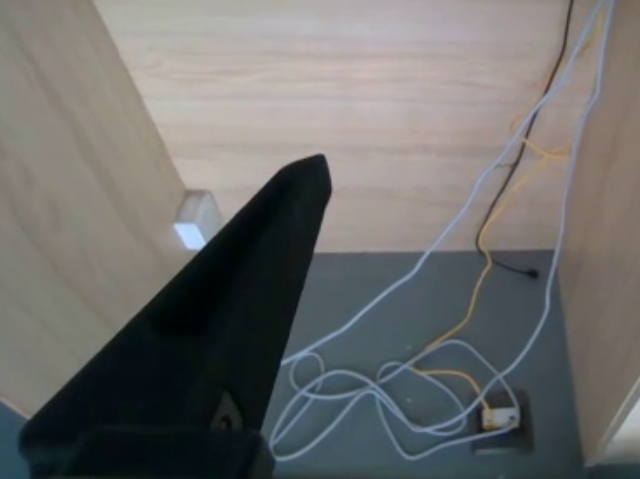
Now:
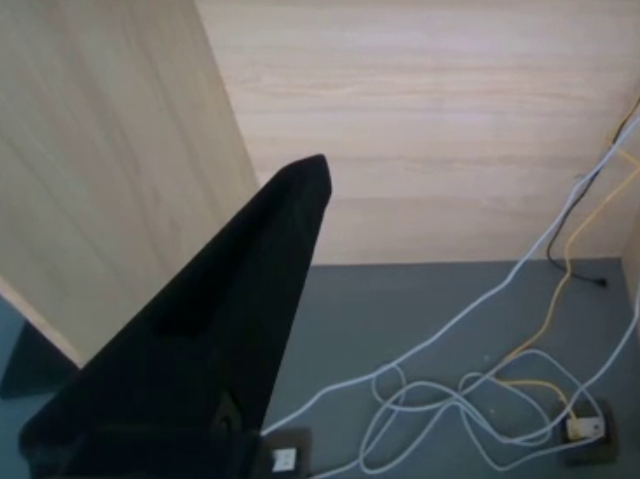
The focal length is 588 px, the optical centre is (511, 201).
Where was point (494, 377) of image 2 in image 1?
[413, 366]
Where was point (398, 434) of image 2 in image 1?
[311, 422]
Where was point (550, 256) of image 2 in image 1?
[478, 247]
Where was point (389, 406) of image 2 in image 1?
[304, 394]
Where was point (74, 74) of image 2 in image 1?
out of view
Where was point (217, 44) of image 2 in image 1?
[115, 29]
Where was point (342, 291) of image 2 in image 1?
hidden
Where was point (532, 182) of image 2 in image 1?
[453, 171]
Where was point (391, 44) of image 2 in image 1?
[290, 30]
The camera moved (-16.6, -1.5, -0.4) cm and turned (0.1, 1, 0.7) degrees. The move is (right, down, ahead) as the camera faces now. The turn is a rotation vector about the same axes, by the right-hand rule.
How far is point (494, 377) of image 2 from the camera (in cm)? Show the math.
Match in image 1: (413, 366)
Lens distortion: small
With the camera's turn undone = (413, 366) rotated by (-0.1, -1, -0.7) degrees = (404, 369)
Disparity in x = 404 - 494 = -90 px
Pixels from centre = 404 - 511 = -107 px
Depth = (focal length × move right - pixels from centre × move ahead) / disparity = (588 × (-16.6) - (-107) × (-0.4)) / (-90) = (-9760.8 - 42.8) / (-90) = -9803.6 / (-90) = 108.9 cm
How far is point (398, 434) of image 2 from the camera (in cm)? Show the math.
Match in image 1: (311, 422)
Lens distortion: small
With the camera's turn undone = (311, 422) rotated by (-0.1, -1, -0.7) degrees = (302, 427)
Disparity in x = 302 - 398 = -96 px
Pixels from centre = 302 - 511 = -209 px
Depth = (focal length × move right - pixels from centre × move ahead) / disparity = (588 × (-16.6) - (-209) × (-0.4)) / (-96) = (-9760.8 - 83.6) / (-96) = -9844.4 / (-96) = 102.5 cm
